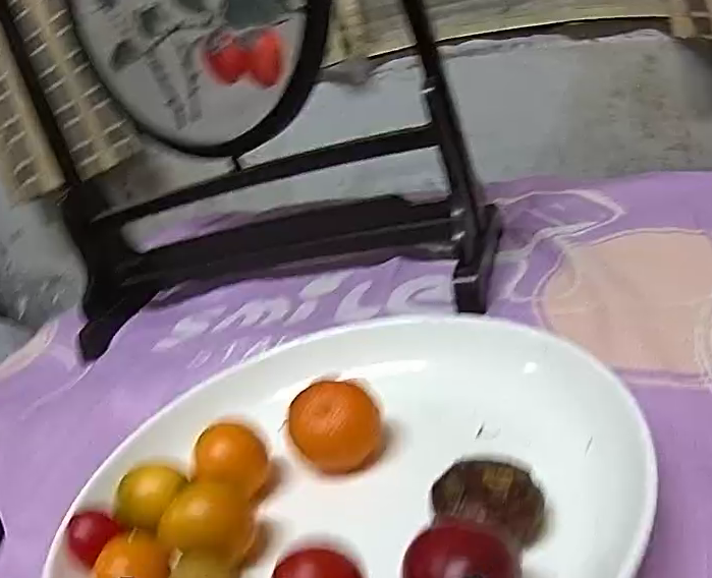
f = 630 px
the surface at (0,463) depth from viewpoint (centimeters): 38.1
the surface at (193,559) depth estimate (centimeters): 21.5
the surface at (578,318) distance from lens (centimeters): 35.1
depth separation the surface at (631,498) to the surface at (415,77) (centimeters): 85.1
